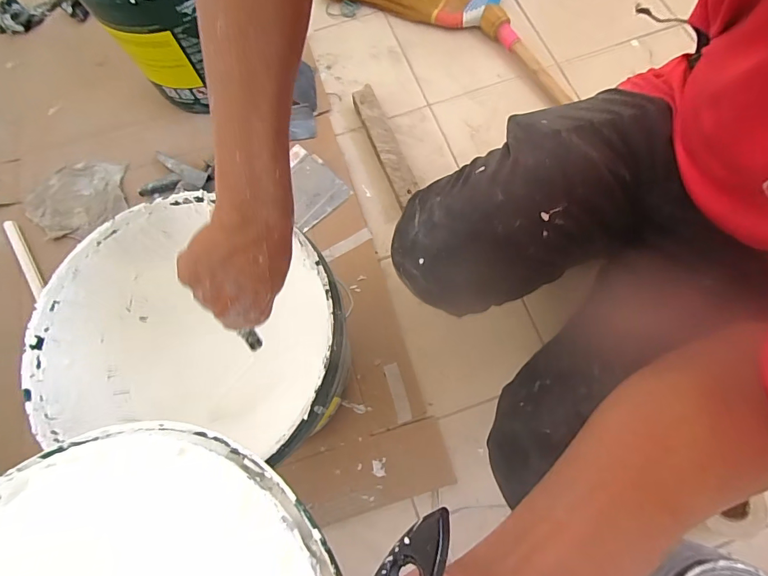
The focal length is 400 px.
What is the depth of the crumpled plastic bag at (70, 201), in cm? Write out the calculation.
Opposite edges: (37, 226), (125, 165)
Actual size ≈ 22.2 cm
Size in the image = √((125 - 37)² + (226 - 165)²) = 107 px
Depth = focal length · actual size / size in the image = 400 · 22.2 / 107 = 83.0 cm
